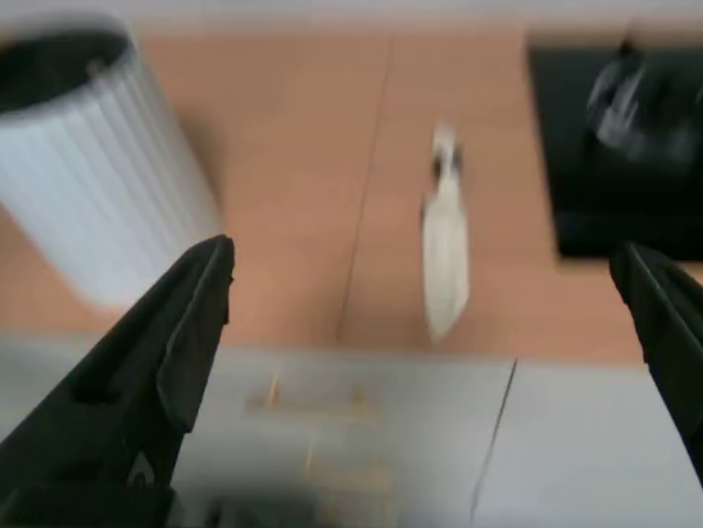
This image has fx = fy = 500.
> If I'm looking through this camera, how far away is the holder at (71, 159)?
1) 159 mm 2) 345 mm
2
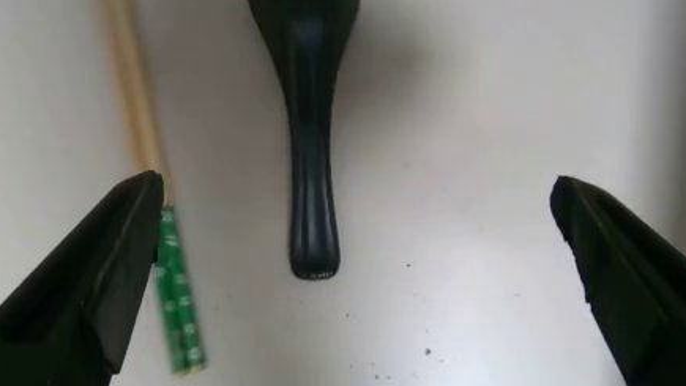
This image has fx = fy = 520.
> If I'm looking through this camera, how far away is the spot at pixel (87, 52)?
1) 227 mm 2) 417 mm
1
